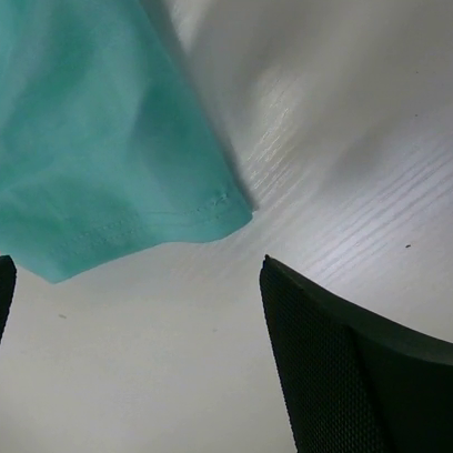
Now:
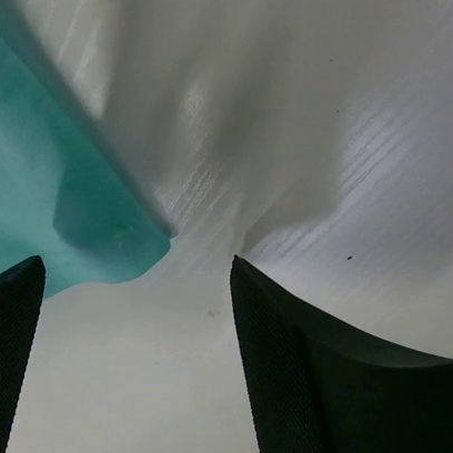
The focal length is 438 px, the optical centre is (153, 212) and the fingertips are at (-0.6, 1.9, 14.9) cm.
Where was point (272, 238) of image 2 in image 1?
[343, 219]
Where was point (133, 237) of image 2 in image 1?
[224, 204]
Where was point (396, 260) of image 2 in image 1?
out of view
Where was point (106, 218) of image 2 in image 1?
[204, 184]
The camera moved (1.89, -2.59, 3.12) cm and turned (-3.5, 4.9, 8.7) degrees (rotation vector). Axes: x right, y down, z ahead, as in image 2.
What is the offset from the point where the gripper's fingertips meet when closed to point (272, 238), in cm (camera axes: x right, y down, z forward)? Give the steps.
Match in image 1: (343, 219)
Lens distortion: small
With the camera's turn undone = (343, 219) rotated by (3.5, -4.9, -8.7) degrees = (297, 167)
Shift in y = 167 - 238 = -71 px
Pixels from centre = 167 - 212 = -45 px
Depth = (focal length · move down - pixels from centre · move ahead) / shift = (438 · (-2.59) - (-45) · 3.12) / (-71) = (-1134.42 - (-140.4)) / (-71) = -994.02 / (-71) = 14.0 cm
Right of the camera = (x - centre x) · depth / focal length = (272 - 153) · 14.0 / 438 = 3.8 cm
Down from the camera = (y - centre y) · depth / focal length = (238 - 212) · 14.0 / 438 = 0.8 cm
From the fingertips = (right, down, depth) - fingertips = (3.8, 0.8, 14.0) - (-0.6, 1.9, 14.9) = (4.4, -1.1, -0.9) cm
If I closed now, would that point be between the fingertips? maybe
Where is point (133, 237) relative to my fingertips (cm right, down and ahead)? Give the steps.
Match in image 1: (224, 204)
Lens distortion: small
With the camera's turn undone = (224, 204) rotated by (3.5, -4.9, -8.7) degrees = (182, 170)
Shift in y = 170 - 237 = -67 px
Pixels from centre = 170 - 212 = -42 px
Depth = (focal length · move down - pixels from centre · move ahead) / shift = (438 · (-2.59) - (-42) · 3.12) / (-67) = (-1134.42 - (-131.04)) / (-67) = -1003.38 / (-67) = 15.0 cm
Right of the camera = (x - centre x) · depth / focal length = (133 - 153) · 15.0 / 438 = -0.7 cm
Down from the camera = (y - centre y) · depth / focal length = (237 - 212) · 15.0 / 438 = 0.9 cm
From the fingertips = (right, down, depth) - fingertips = (-0.7, 0.9, 15.0) - (-0.6, 1.9, 14.9) = (-0.1, -1.0, 0.1) cm
If I closed now, would that point be between the fingertips? maybe
